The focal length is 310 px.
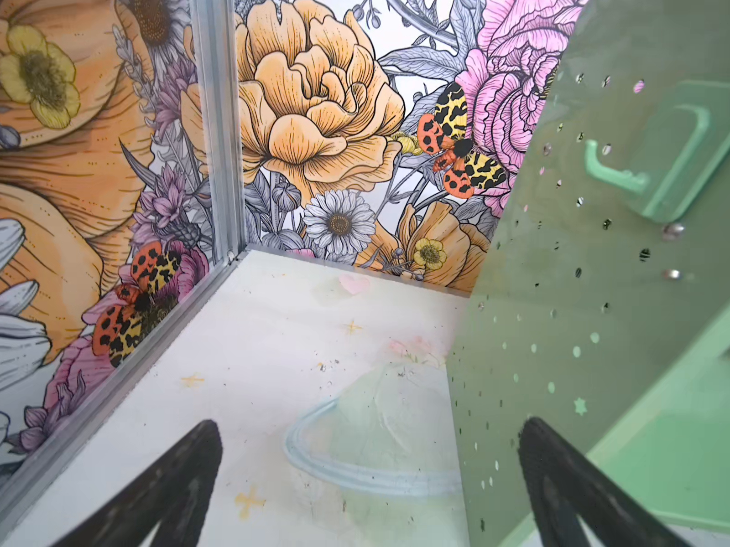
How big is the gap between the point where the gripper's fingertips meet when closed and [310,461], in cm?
23.4

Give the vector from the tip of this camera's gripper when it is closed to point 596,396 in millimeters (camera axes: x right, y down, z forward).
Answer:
(113, 9, 56)

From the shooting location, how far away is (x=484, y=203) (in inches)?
19.18

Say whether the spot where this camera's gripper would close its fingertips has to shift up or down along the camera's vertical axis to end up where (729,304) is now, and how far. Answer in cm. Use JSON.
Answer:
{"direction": "up", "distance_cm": 3.8}

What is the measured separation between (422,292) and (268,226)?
303 mm

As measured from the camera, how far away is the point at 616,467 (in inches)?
7.74

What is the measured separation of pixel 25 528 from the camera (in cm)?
23.1

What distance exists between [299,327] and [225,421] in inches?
5.52

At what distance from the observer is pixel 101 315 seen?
1.134 feet

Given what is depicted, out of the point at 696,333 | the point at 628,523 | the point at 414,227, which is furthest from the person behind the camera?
the point at 414,227

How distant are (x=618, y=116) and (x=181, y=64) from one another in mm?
456

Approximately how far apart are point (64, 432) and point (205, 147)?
36.0 cm

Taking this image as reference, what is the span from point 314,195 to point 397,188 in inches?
5.58

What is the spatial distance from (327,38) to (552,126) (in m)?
0.327

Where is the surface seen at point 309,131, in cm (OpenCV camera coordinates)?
(-8.6, -20.6, 47.4)

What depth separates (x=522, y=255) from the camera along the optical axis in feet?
0.808

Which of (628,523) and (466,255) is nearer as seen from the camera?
(628,523)

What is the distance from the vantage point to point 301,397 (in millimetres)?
343

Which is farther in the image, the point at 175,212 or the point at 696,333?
the point at 175,212

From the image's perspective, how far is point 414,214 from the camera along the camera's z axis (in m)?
0.515

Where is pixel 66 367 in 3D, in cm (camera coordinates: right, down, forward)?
(-29.8, 8.7, 31.7)

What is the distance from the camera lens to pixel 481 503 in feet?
0.827

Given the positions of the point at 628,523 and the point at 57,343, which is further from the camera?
the point at 57,343

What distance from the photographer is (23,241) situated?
255mm

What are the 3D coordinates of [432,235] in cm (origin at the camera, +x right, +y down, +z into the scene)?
(11.7, -6.3, 53.0)

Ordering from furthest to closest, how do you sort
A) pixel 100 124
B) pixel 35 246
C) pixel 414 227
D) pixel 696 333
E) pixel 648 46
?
pixel 414 227, pixel 100 124, pixel 35 246, pixel 648 46, pixel 696 333

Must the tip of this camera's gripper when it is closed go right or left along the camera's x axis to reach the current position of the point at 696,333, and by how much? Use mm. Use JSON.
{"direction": "right", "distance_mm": 120}
